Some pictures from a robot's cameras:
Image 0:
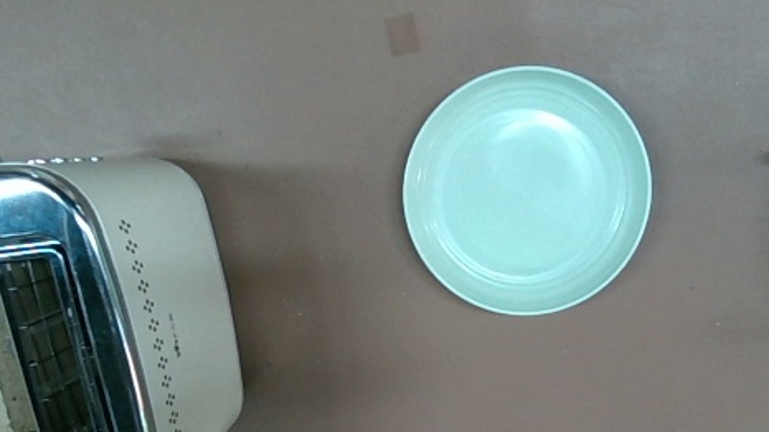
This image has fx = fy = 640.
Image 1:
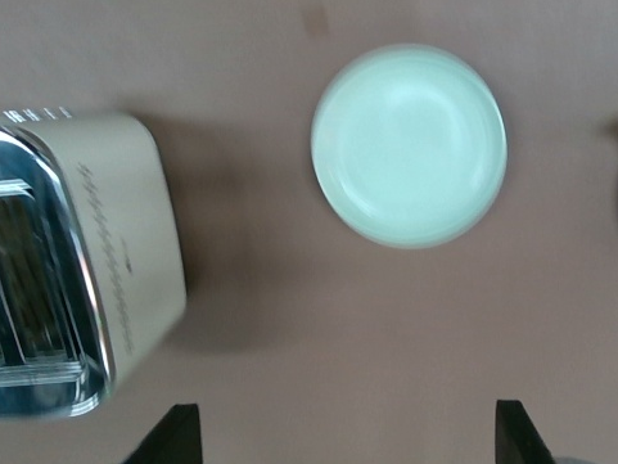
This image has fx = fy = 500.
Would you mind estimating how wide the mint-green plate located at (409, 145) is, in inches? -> 8.0 inches.
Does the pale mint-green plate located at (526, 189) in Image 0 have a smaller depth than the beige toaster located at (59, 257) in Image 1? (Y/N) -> N.
